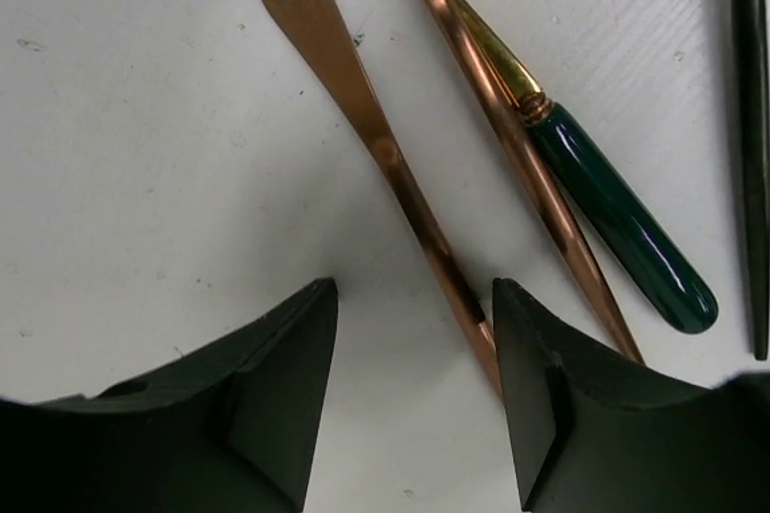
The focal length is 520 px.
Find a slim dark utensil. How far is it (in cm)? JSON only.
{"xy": [753, 104], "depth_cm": 12.1}
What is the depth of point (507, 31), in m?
0.116
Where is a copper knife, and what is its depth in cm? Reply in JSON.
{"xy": [362, 104], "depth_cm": 12.2}
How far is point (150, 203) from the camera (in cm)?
13.5
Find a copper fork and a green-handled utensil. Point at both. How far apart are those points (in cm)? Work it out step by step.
Copper fork: at (468, 52), depth ≈ 11.5 cm
Green-handled utensil: at (622, 226), depth ≈ 13.2 cm
Gap in the image plane ≈ 5.5 cm
Depth gap = 13.2 − 11.5 = 1.7 cm
Total distance = √(gap in the image plane² + depth gap²) = √(5.5² + 1.7²) = 5.8 cm
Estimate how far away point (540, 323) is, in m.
0.104
